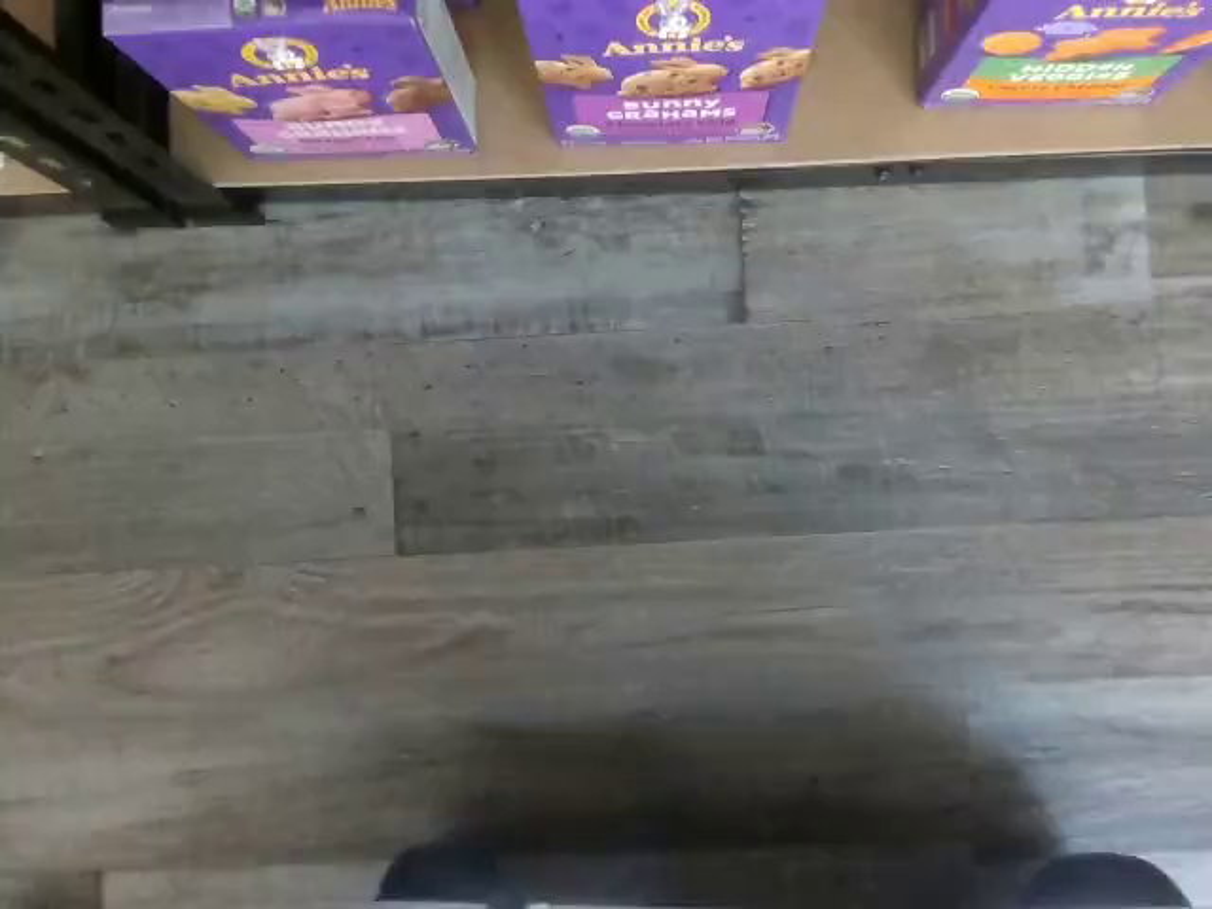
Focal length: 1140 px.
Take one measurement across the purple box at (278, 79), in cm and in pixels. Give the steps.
Actual span ≈ 16.9 cm
Edge pixels: (160, 79), (472, 79)
Span in pixels = 472 − 160 = 312 px
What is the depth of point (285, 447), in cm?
76.2
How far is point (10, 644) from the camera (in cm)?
76.1
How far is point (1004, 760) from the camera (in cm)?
73.1
